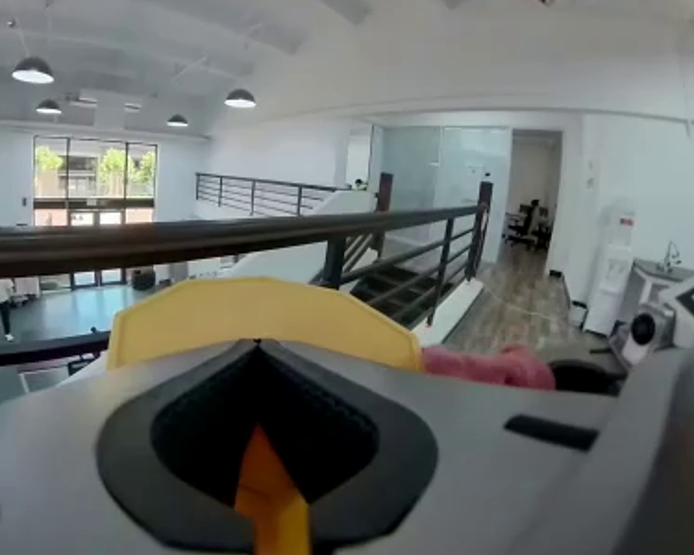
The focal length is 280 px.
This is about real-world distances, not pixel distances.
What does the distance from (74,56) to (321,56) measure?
4.202 m

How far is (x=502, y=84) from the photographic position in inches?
122.81

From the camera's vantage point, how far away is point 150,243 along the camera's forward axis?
412mm

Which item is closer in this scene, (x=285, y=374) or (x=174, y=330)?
(x=285, y=374)

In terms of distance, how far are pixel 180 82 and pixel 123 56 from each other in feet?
4.596

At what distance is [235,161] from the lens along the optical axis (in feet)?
16.434

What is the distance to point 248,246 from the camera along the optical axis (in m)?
0.605

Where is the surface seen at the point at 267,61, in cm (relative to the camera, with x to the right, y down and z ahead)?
(-123.1, -390.9, 398.6)

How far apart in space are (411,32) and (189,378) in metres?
4.745

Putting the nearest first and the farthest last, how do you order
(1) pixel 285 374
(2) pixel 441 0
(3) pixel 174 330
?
(1) pixel 285 374 → (3) pixel 174 330 → (2) pixel 441 0

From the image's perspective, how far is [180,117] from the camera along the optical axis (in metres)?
4.574

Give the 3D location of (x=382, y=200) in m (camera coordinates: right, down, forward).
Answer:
(0.523, -1.056, 3.958)

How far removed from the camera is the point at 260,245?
62.9cm

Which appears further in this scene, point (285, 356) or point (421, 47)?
point (421, 47)

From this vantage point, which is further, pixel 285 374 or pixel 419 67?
pixel 419 67

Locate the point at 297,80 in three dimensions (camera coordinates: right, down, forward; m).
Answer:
(-0.671, -3.327, 3.973)

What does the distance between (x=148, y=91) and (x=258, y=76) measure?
2.366 m

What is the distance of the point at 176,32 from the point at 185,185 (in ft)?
11.433

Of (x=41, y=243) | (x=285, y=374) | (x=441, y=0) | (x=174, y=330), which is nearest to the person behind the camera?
(x=285, y=374)

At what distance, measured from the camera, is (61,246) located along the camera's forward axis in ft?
0.950

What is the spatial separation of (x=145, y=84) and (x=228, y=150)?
2.298 metres

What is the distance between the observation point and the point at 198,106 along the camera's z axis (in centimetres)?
487.9

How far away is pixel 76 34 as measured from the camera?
1.629 meters
